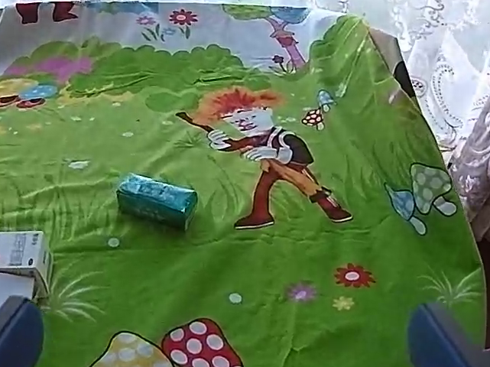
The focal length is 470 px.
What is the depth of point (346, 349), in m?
0.339
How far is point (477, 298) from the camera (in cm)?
37.3
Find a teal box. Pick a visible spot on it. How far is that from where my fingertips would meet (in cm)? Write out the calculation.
Where the fingertips would meet: pixel (230, 296), depth ≈ 12.9 cm
Teal box: pixel (141, 196), depth ≈ 42.7 cm
Ahead = object depth − fingertip depth = 42.7 − 12.9 = 29.8 cm
Right of the fingertips ≈ -7.9 cm
Down from the fingertips ≈ -0.9 cm
Distance = √(ahead² + right² + down²) = √(29.8² + (-7.9)² + (-0.9)²) = 30.8 cm
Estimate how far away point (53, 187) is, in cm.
46.4
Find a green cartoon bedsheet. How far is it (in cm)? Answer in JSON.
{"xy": [327, 224], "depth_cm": 44.7}
